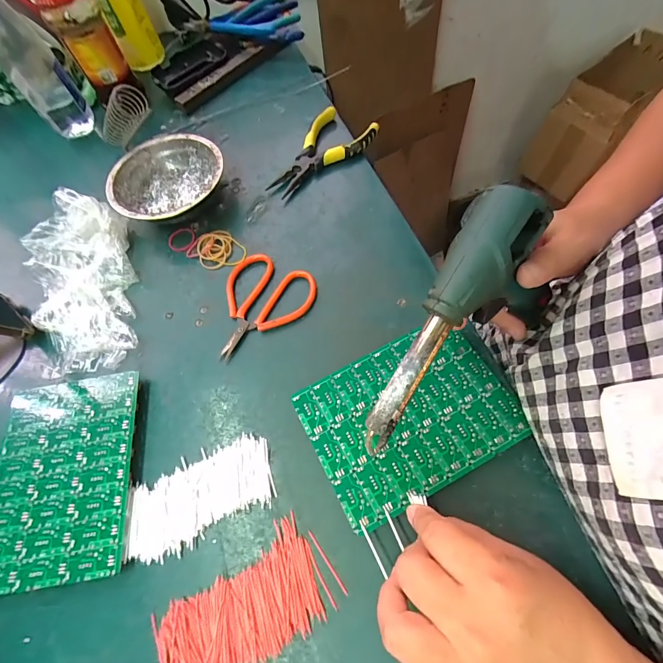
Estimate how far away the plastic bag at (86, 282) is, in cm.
35.2
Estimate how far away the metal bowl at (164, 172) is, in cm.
39.6
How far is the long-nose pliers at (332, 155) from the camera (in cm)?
41.4
